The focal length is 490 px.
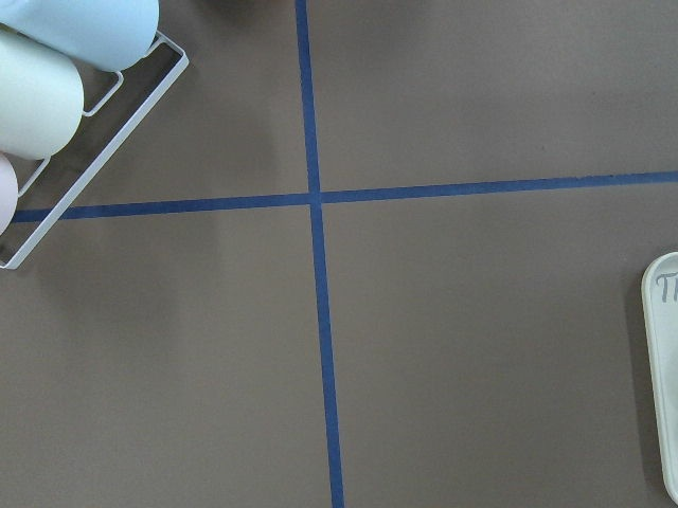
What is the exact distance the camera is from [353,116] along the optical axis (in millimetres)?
427

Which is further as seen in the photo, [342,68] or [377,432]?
[342,68]

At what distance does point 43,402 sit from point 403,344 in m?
0.290

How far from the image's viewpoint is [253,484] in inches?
15.43

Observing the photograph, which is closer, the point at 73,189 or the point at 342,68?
the point at 73,189

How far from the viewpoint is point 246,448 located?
0.394 meters

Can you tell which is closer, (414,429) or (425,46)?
(414,429)

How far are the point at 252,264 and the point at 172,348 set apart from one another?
9.3cm

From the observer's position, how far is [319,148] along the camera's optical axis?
16.62 inches

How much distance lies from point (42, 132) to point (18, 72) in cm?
3.8

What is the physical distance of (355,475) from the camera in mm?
398

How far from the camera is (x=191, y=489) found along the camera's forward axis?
388 millimetres

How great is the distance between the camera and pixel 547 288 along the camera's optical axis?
42.5 cm

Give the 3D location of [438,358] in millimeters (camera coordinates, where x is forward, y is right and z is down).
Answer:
(412, 82, 85)

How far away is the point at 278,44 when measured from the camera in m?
0.428

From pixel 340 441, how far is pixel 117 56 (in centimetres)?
32.8

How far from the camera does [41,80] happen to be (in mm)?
296

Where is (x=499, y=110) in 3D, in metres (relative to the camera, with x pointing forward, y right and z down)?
(0.437, 0.142, -0.130)

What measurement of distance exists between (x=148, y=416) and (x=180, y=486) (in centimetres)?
6.0

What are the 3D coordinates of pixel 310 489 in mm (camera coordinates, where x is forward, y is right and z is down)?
(395, -23, 187)

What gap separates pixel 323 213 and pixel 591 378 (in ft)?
0.881
